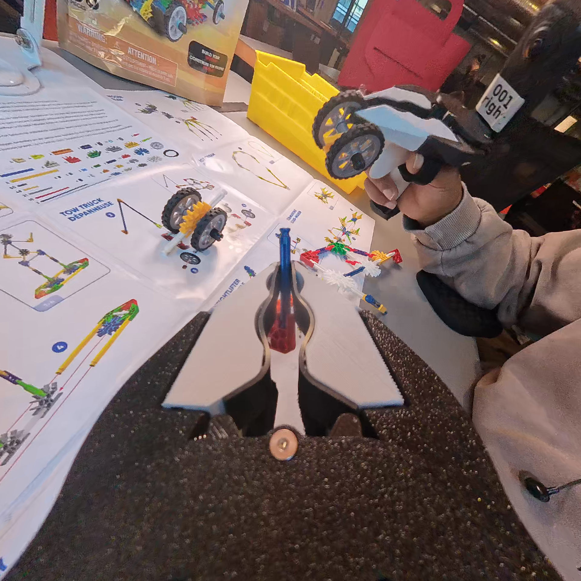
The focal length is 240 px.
Please report the distance between the lens and the blue rod at pixel x=285, y=251.
Answer:
It's roughly 0.131 meters from the lens.
I wonder if the red connector at pixel x=282, y=338 is further away from the camera than the spot at x=554, y=187.
Answer:
nope
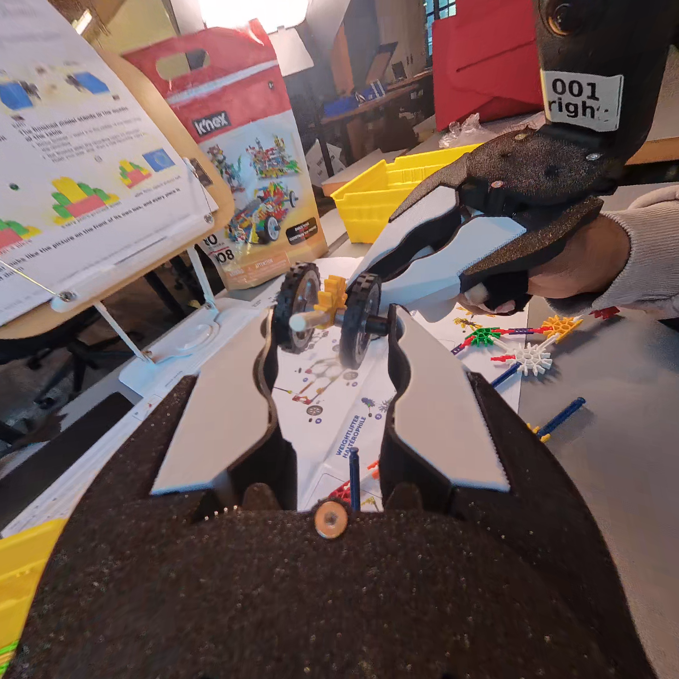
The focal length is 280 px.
Please report the distance between the lens and the printed page at pixel x=84, y=158.
Answer:
It's roughly 0.326 meters from the lens.
I wonder if the yellow bin at pixel x=371, y=198 is further away from the camera than the small wheel assembly at pixel x=329, y=314.
Answer:
yep
